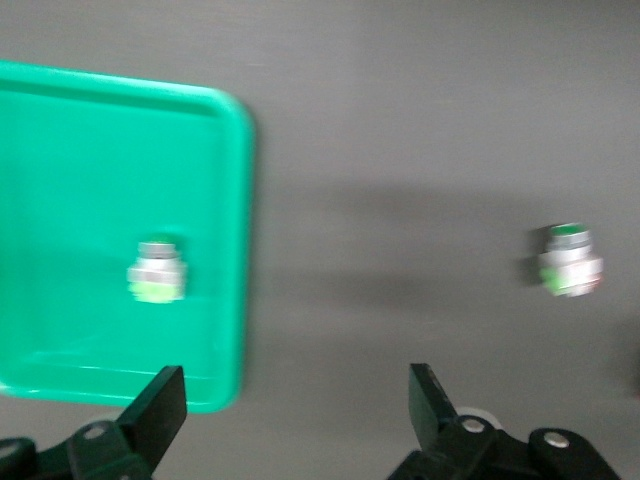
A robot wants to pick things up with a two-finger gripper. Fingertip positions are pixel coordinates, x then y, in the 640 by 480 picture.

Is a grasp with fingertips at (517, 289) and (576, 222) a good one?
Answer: No

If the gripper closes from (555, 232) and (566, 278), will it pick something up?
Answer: No

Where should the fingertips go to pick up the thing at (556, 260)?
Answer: [[533, 261], [588, 250]]

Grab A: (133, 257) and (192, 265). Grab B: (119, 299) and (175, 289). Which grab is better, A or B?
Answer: A

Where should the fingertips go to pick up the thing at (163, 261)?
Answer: [[132, 265], [192, 266]]

